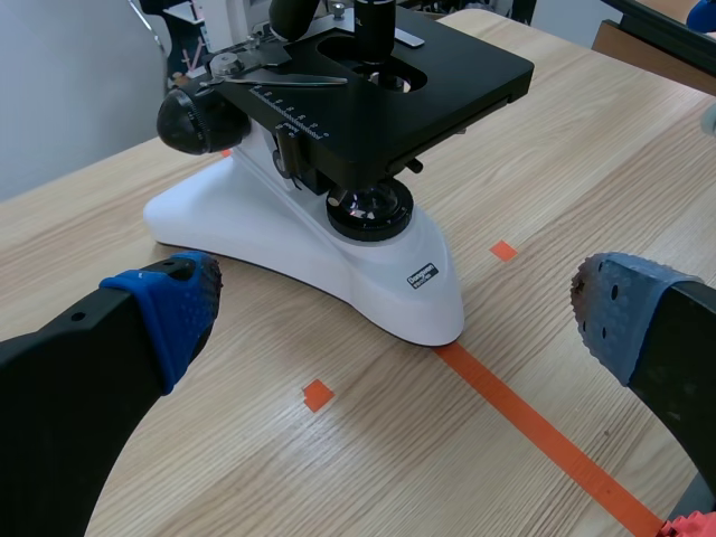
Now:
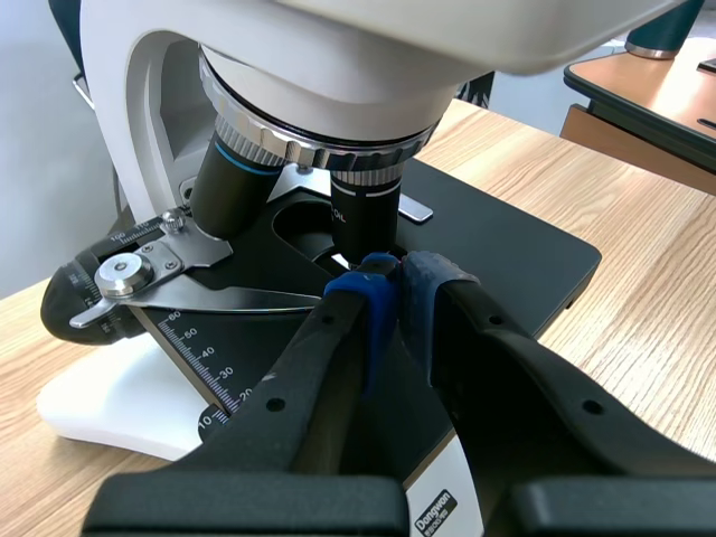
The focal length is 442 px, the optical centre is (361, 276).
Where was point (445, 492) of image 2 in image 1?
[431, 264]
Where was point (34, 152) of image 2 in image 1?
[93, 70]
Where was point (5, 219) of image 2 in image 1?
[70, 133]
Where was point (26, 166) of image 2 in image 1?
[87, 82]
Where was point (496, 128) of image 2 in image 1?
[519, 35]
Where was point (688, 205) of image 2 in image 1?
[686, 104]
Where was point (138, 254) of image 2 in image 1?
[234, 54]
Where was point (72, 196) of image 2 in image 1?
[126, 113]
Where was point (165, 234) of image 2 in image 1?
[247, 50]
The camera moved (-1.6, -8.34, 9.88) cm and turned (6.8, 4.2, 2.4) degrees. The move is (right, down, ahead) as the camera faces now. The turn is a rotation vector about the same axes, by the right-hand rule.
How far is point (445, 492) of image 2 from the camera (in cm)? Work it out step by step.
Match in image 1: (431, 264)
Lens distortion: small
Corrected for the turn = (431, 264) rotated by (-6.8, -4.2, -2.4) degrees = (399, 314)
Disparity in y = 314 - 492 = -178 px
Pixels from centre = 314 - 276 = 38 px
Depth = (focal length * move down - pixels from centre * move ahead) / disparity = (442 * (-8.34) - 38 * 9.88) / (-178) = (-3686.28 - 375.44) / (-178) = -4061.72 / (-178) = 22.8 cm
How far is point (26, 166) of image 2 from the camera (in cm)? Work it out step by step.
Match in image 1: (87, 82)
Lens distortion: small
Corrected for the turn = (87, 82) rotated by (-6.8, -4.2, -2.4) degrees = (46, 146)
Disparity in x = 46 - 26 = 20 px
Pixels from centre = 46 - 361 = -315 px
Depth = (focal length * move right - pixels from centre * move ahead) / disparity = (442 * (-1.6) - (-315) * 9.88) / 20 = (-707.2 - (-3112.2)) / 20 = 2405 / 20 = 120.2 cm
